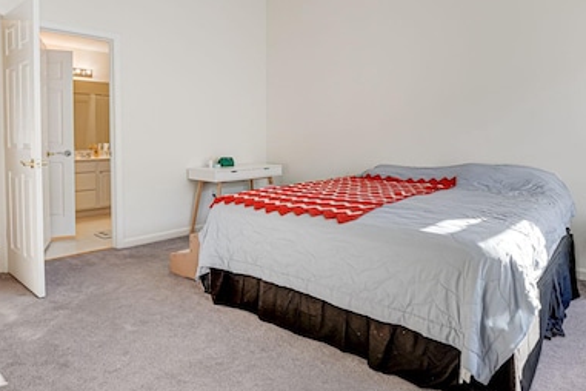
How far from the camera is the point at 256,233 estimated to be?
9.46 ft

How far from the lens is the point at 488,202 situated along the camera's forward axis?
317 cm

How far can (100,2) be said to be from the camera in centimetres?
400

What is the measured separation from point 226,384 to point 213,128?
3411 millimetres

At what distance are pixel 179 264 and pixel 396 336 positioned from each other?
1.93m

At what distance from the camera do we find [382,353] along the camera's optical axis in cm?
233

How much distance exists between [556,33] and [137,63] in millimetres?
3693

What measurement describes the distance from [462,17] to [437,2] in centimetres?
29

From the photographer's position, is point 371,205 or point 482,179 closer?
point 371,205

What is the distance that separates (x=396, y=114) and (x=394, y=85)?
0.29 meters

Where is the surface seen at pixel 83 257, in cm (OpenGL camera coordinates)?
(-187, -54, -414)

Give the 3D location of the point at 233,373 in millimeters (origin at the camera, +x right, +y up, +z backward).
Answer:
(-289, -834, -2291)

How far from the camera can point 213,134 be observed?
515cm

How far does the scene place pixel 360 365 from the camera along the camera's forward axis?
241 centimetres

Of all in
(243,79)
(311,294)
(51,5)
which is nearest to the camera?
(311,294)

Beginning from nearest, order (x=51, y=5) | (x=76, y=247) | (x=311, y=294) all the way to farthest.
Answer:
(x=311, y=294), (x=51, y=5), (x=76, y=247)

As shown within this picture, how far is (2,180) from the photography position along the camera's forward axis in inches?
144

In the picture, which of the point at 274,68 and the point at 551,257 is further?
the point at 274,68

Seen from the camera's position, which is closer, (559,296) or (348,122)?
(559,296)

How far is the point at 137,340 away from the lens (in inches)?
102

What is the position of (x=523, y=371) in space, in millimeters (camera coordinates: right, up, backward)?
(985, -743, -2104)

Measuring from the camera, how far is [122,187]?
436 cm

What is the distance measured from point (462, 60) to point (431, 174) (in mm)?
1085
